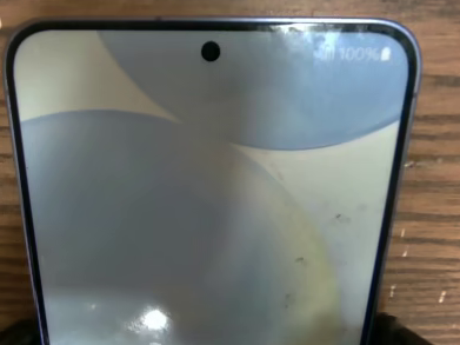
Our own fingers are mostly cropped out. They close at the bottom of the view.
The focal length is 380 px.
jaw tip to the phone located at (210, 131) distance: 5.3 cm
